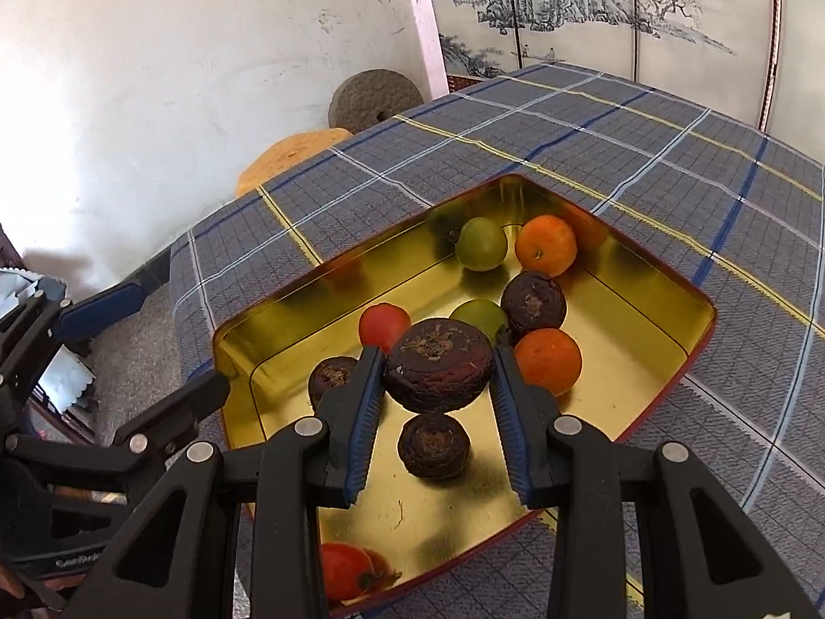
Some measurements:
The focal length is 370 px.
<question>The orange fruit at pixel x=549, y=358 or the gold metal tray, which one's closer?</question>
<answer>orange fruit</answer>
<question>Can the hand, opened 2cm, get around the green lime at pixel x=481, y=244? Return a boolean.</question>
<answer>False</answer>
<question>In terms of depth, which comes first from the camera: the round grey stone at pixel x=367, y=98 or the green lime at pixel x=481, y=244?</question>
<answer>green lime</answer>
